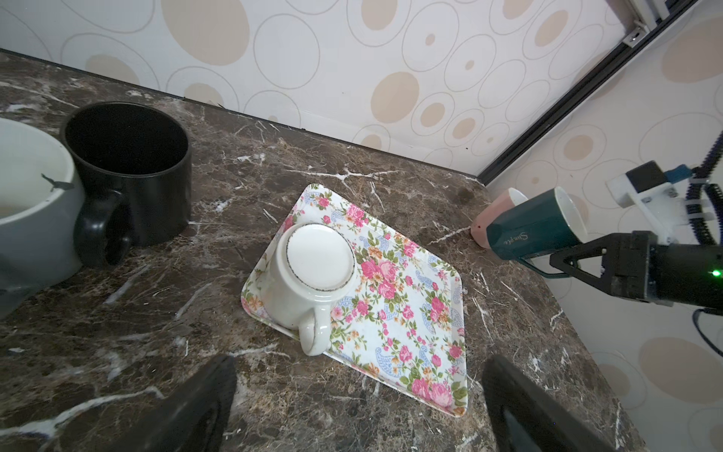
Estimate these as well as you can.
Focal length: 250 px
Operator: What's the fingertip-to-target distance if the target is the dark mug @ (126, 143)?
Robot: 29 cm.
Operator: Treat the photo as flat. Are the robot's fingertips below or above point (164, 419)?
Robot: Above.
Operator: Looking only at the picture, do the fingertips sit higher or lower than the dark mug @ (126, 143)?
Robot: Lower.
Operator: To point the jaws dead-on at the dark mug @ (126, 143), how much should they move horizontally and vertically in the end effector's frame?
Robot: Left by 21 cm and up by 5 cm.
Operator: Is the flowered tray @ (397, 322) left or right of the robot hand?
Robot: Right.
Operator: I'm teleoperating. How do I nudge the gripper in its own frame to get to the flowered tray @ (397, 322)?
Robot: Right by 6 cm, down by 17 cm and forward by 19 cm.
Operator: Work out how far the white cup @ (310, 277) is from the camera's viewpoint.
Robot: 22 cm.
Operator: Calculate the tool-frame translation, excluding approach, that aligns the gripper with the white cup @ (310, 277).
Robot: Left by 4 cm and down by 5 cm.
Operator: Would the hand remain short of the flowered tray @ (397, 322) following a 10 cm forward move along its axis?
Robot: Yes.
